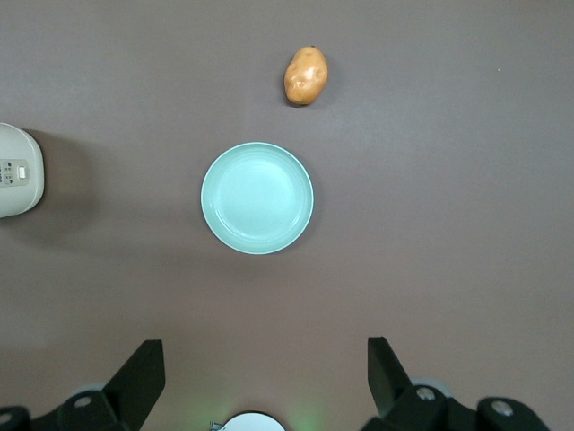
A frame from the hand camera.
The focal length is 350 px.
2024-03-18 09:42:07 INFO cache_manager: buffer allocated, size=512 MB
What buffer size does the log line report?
512 MB

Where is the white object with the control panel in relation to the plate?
It is to the left of the plate, at the edge of the picture.

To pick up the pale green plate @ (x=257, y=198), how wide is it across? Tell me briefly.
The pale green plate @ (x=257, y=198) has a width of 19.7 centimeters.

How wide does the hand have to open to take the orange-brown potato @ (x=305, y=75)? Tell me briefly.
Width-wise, the orange-brown potato @ (x=305, y=75) comes in at 6.8 centimeters.

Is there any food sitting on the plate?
No, the plate is empty.

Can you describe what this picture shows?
A turquoise plate and a potato lie on a plain grey-brown surface, with part of a white device at the left and black gripper parts along the bottom.

